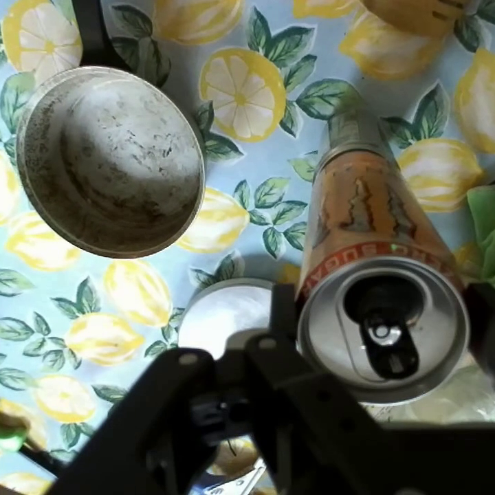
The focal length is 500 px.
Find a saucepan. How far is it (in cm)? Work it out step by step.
Position in the image: (111, 165)
Edges: (27, 194), (162, 91)
Apparent span = √((162 − 27)² + (194 − 91)²) = 170 px
Physical span ≈ 14.9 cm
Depth = focal length × physical span / apparent span = 500 × 14.9 / 170 = 43.8 cm
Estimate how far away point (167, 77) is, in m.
0.445
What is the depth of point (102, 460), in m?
0.085
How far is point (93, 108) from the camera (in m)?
0.460
